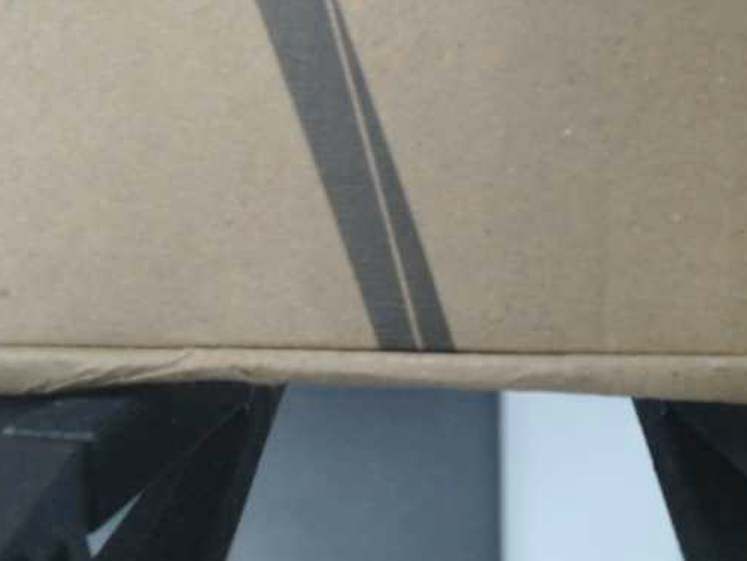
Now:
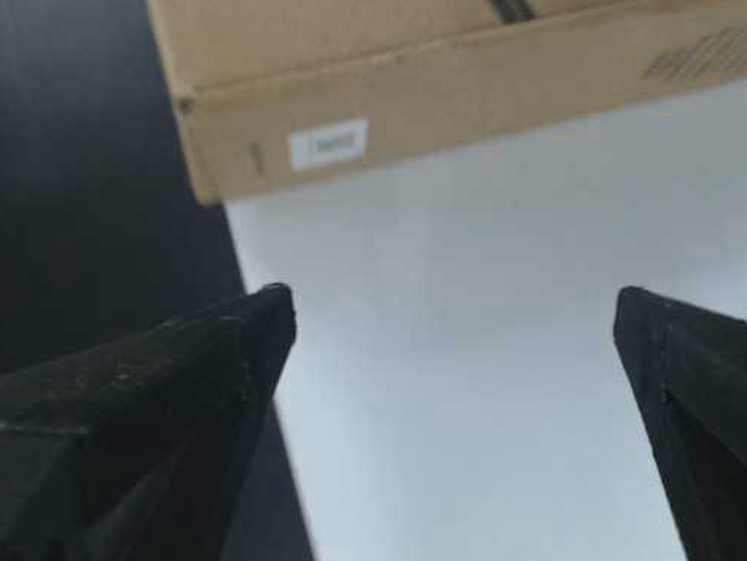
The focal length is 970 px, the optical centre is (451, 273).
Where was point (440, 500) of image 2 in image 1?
out of view
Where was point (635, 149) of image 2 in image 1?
out of view
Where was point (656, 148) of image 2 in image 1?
out of view
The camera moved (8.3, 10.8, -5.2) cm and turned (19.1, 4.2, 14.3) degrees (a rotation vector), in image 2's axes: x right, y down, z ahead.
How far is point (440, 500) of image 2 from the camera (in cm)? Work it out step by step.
Match in image 1: out of view, so can't triangulate
Depth by eye ≈ 33.9 cm
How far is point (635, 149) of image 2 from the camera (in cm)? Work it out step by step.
Match in image 1: out of view, so can't triangulate
Depth by eye ≈ 37.1 cm
